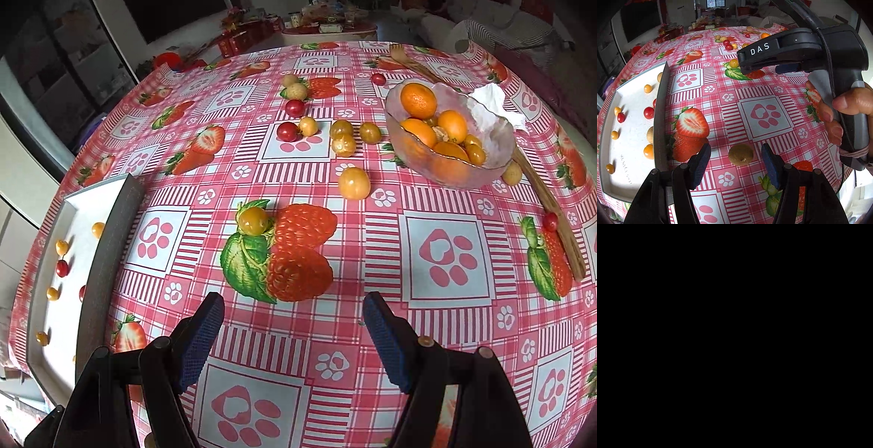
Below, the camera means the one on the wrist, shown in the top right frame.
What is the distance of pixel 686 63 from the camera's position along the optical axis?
0.239 meters

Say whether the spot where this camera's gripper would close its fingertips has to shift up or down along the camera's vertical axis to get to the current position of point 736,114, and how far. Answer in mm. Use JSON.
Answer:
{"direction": "up", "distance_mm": 39}

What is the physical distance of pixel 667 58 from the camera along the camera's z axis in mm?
276

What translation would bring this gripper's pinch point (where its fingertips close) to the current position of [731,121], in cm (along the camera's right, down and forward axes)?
(-0.7, -2.9, 2.3)

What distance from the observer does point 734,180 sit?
0.367 ft

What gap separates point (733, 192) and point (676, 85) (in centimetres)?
21.8

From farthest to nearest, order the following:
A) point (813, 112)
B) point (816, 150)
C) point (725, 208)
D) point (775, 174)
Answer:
point (813, 112) > point (816, 150) > point (725, 208) > point (775, 174)

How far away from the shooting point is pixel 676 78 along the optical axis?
0.207m

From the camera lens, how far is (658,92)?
138mm

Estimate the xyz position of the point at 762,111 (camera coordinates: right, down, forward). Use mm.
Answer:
(42, -10, 163)

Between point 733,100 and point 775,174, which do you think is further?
point 733,100

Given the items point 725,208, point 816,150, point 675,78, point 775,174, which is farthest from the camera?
point 675,78

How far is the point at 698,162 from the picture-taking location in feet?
0.262

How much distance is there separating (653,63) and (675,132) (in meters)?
0.339

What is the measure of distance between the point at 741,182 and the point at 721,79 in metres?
0.182

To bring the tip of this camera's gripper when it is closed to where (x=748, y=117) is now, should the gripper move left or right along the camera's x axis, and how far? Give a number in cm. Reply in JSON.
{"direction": "right", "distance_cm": 1.9}

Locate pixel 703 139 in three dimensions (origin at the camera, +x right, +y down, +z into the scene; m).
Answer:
(-0.044, 0.029, 0.138)

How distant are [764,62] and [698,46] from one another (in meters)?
0.334

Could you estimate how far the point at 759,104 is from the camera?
0.170 metres

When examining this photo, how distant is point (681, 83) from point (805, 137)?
25.3 cm

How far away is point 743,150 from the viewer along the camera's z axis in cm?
10.9

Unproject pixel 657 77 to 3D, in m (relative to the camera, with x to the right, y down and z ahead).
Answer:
(-0.179, -0.093, 0.183)

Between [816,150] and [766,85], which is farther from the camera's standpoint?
[766,85]

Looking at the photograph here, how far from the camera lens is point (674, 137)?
0.453ft

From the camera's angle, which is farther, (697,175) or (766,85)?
(766,85)

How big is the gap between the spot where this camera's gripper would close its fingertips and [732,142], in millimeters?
9
